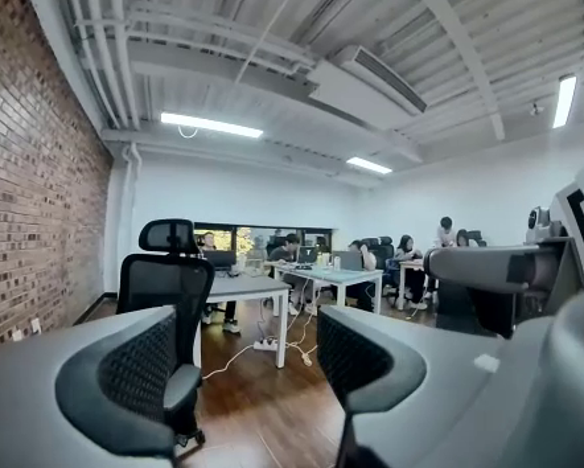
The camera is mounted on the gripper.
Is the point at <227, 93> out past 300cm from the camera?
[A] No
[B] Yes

A

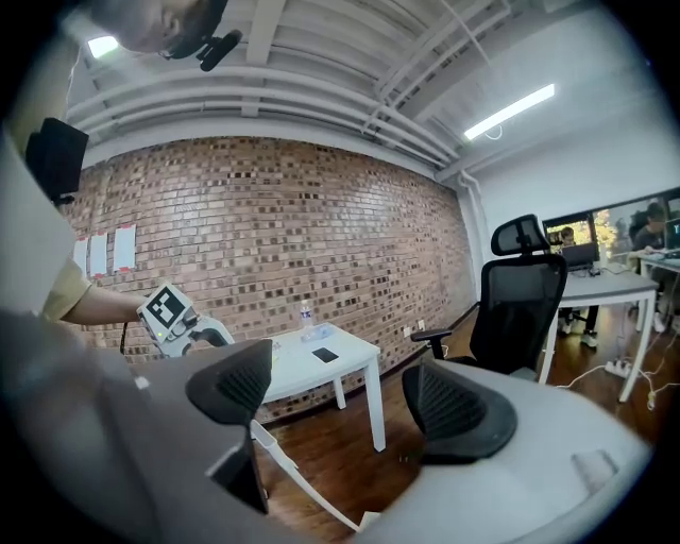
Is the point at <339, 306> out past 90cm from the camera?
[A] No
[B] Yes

B

